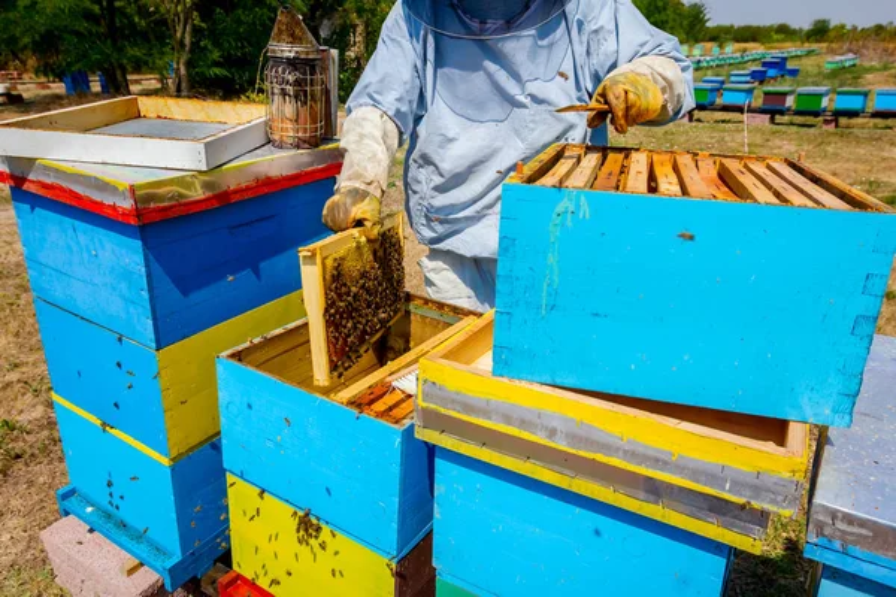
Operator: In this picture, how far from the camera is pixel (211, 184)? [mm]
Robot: 1566 millimetres
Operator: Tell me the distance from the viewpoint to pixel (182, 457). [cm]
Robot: 168.8 centimetres
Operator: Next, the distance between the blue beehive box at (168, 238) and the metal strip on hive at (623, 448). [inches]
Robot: 33.2 inches
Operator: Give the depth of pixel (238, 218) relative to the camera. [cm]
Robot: 166.8 centimetres
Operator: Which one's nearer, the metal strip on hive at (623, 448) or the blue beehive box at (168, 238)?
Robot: The metal strip on hive
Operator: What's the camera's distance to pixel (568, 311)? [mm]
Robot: 1146 millimetres
